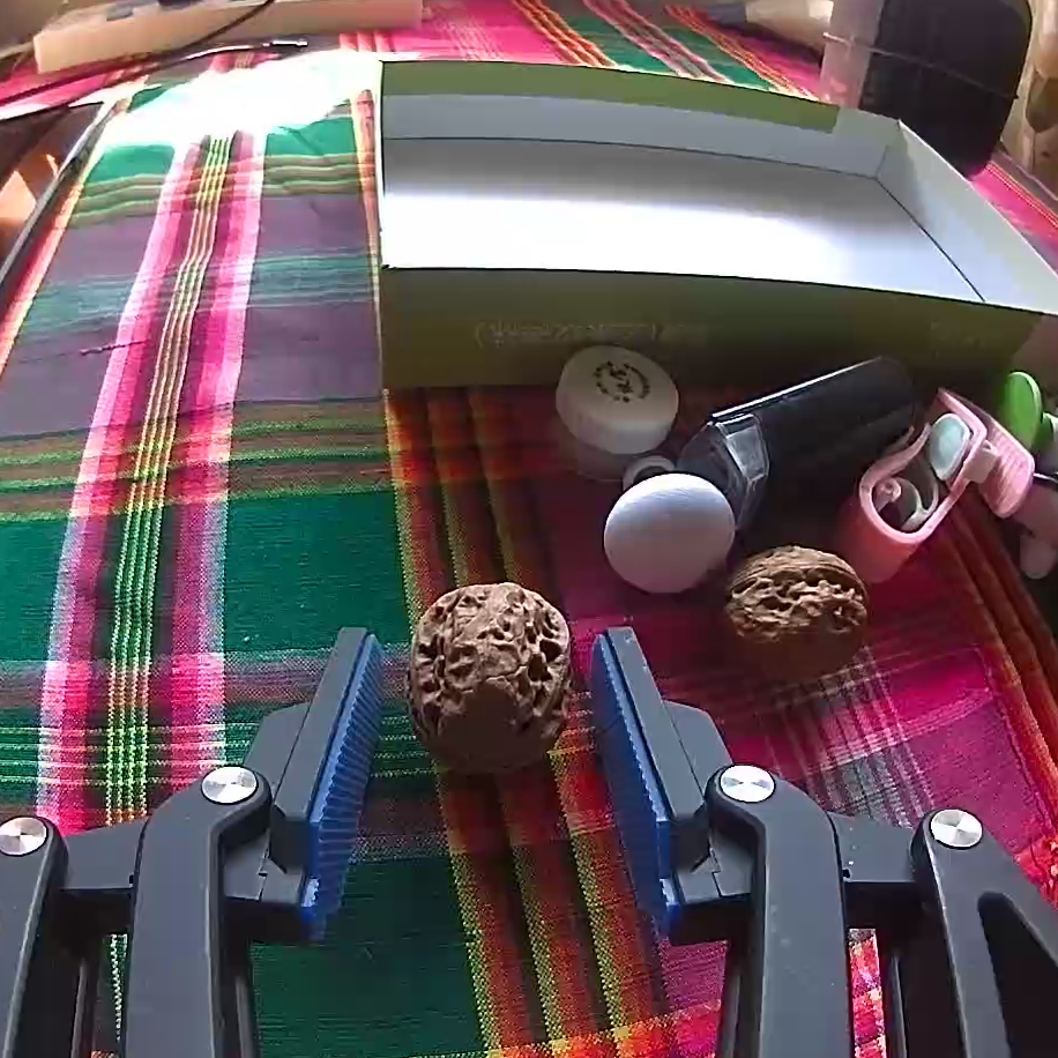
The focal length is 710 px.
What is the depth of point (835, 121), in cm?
26.6
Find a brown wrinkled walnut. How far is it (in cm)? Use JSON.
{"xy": [487, 664], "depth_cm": 10.0}
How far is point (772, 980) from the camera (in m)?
0.047
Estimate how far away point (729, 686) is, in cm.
12.9
